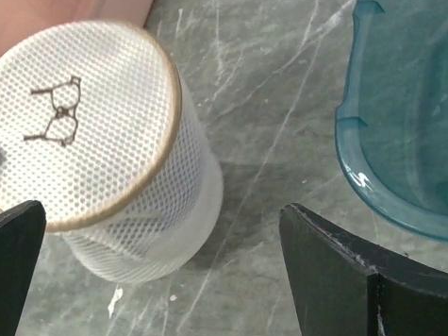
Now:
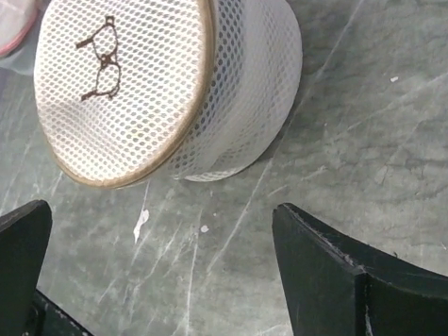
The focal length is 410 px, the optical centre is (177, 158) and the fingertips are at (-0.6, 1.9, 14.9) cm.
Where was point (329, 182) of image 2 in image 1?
[267, 252]
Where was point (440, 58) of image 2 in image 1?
[330, 168]
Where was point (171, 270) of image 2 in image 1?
out of view
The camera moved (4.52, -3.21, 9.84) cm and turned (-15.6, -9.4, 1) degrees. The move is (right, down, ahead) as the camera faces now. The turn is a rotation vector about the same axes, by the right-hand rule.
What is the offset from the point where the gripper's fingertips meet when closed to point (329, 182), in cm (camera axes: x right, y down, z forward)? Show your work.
Match in image 1: (267, 252)
Lens distortion: small
Corrected for the turn = (267, 252) rotated by (15.6, 9.4, -1) degrees = (339, 138)
Parallax in y = 138 - 182 = -44 px
Pixels from centre = 138 - 158 = -20 px
Depth = (focal length * move down - pixels from centre * move ahead) / parallax = (410 * (-3.21) - (-20) * 9.84) / (-44) = (-1316.1 - (-196.8)) / (-44) = -1119.3 / (-44) = 25.4 cm
Right of the camera = (x - centre x) * depth / focal length = (329 - 177) * 25.4 / 410 = 9.4 cm
Down from the camera = (y - centre y) * depth / focal length = (182 - 158) * 25.4 / 410 = 1.5 cm
Offset = (right, down, depth) - fingertips = (9.4, 1.5, 25.4) - (-0.6, 1.9, 14.9) = (10.0, -0.4, 10.5) cm
Between the fingers? no
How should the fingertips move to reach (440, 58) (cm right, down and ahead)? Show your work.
Match in image 1: (330, 168)
Lens distortion: small, but the parallax is too slight for a reliable depth
Depth: about 22.5 cm
Right of the camera: about 14.6 cm
Down from the camera: about -5.6 cm
Offset = (right, down, depth) - fingertips = (14.6, -5.6, 22.5) - (-0.6, 1.9, 14.9) = (15.2, -7.5, 7.6) cm
Between the fingers? no
